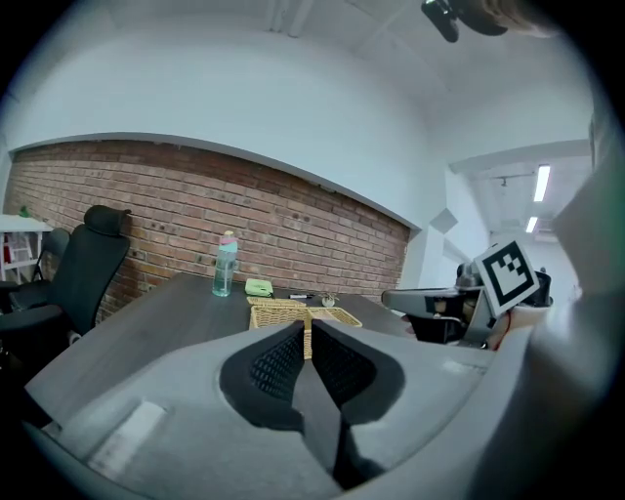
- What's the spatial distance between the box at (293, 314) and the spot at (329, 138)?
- 95.7 cm
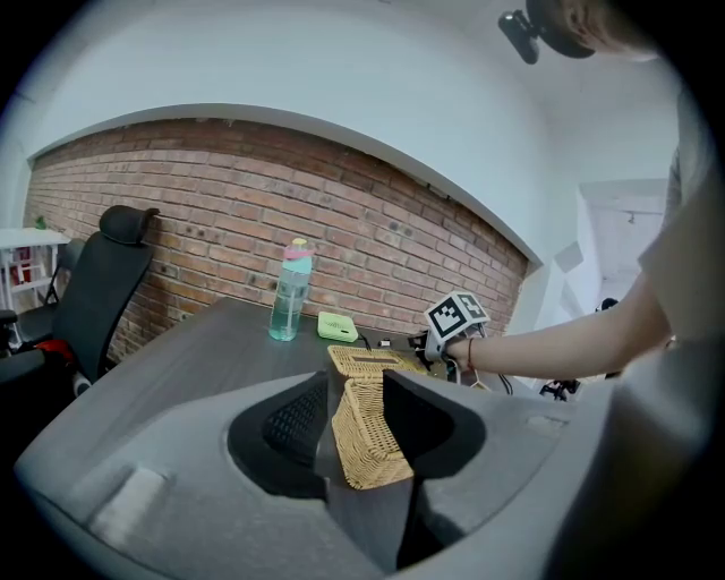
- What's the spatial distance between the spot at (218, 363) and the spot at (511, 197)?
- 130.5 cm
